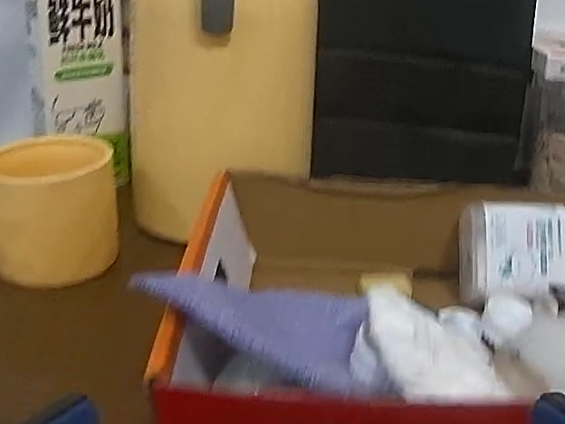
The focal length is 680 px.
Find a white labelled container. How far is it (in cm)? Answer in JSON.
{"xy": [527, 251], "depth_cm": 41.1}
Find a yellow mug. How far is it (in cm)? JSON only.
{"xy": [46, 211], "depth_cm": 40.5}
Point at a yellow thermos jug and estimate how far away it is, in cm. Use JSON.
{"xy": [227, 25], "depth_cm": 41.5}
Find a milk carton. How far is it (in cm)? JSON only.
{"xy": [73, 34], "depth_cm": 52.1}
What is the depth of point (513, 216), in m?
0.416
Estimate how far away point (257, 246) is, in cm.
46.2
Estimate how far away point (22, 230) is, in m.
0.408
